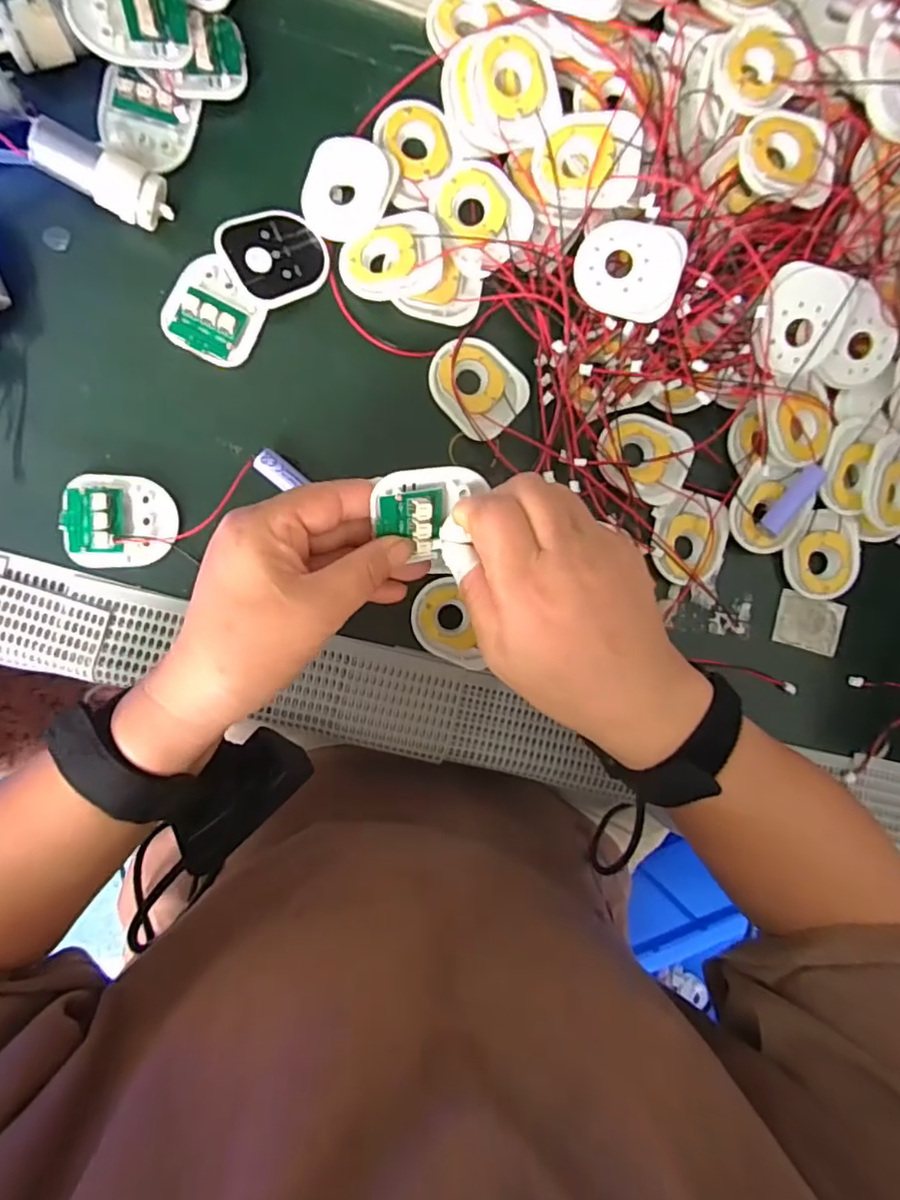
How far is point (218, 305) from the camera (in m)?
0.327
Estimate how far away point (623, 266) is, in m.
0.332
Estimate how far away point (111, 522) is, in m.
0.323
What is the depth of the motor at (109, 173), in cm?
31.3
